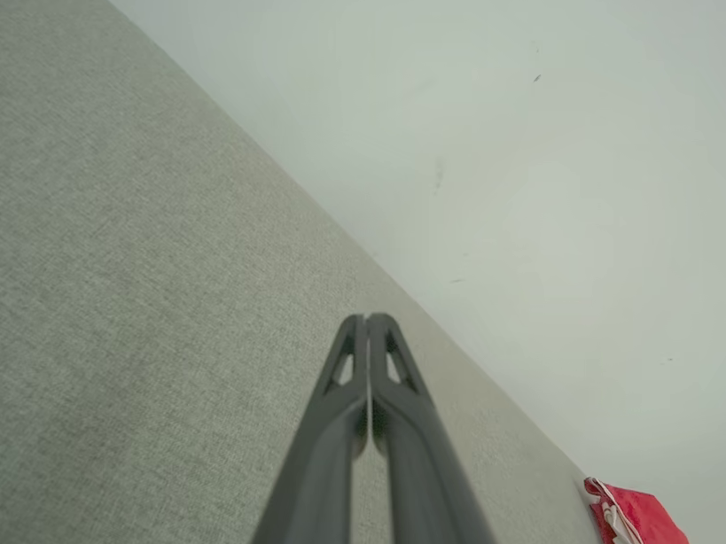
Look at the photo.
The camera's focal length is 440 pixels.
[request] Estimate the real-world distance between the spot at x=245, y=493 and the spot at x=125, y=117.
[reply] 223 millimetres
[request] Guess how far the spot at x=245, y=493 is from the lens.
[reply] 181 millimetres
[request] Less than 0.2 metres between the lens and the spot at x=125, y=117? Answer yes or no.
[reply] No
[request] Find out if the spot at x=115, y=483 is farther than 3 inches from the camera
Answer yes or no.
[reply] Yes
